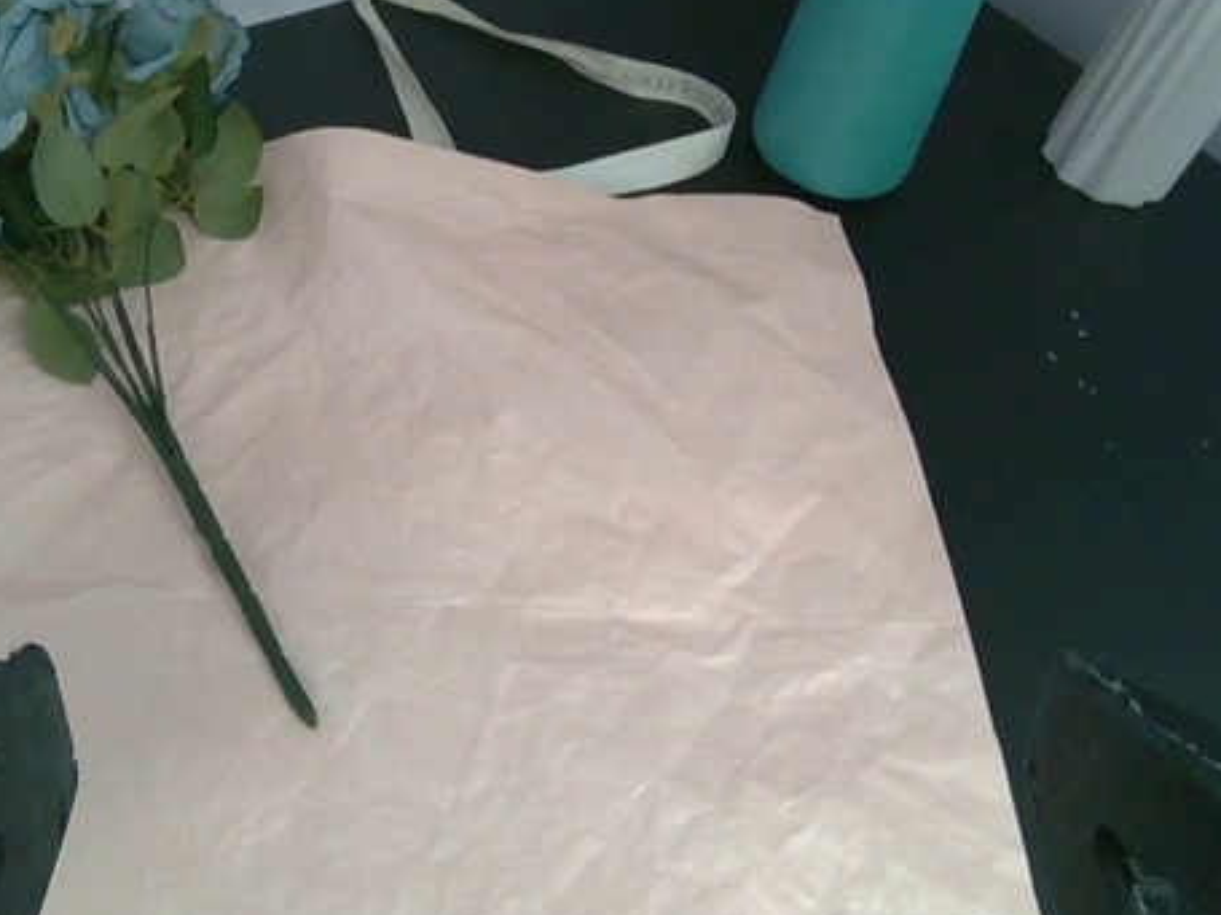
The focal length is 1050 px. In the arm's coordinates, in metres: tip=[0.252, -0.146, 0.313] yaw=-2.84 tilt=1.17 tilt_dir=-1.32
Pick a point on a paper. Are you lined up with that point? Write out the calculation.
Paper: pixel (556, 460)
Where the gripper would land, going straight down: below the image
Gap right in the image ≈ 0.037 m
Gap up in the image ≈ 0.239 m
Image right, in the arm's axes = (cos(yaw), sin(yaw)) = (cos(-2.84), sin(-2.84)) = (-0.955, -0.297)
Image up, in the arm's axes = (-sin(yaw), cos(yaw)) = (0.297, -0.955)
Move = gap right × image right + gap up × image up = 0.037 × (-0.955, -0.297) + 0.239 × (0.297, -0.955) = (0.036, -0.239) m
Goal = tip + move = (0.252, -0.146) + (0.036, -0.239) = (0.288, -0.385) m
Distance to move = √(0.036² + (-0.239)²) = 0.242 m
Lined up (within 0.02 m)? 0.242 ≥ 0.02, so no
